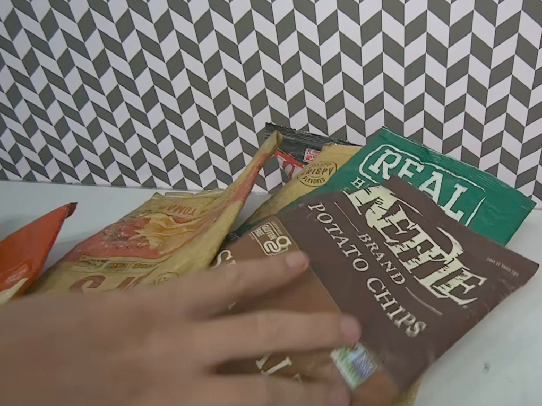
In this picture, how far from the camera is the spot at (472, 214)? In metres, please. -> Its depth is about 0.288 metres.
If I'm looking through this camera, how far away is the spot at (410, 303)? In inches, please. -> Looks like 8.0 inches.
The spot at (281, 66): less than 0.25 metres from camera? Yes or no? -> no
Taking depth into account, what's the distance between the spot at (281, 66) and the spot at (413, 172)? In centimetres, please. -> About 21.6 centimetres.
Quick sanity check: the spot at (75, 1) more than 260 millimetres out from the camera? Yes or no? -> yes
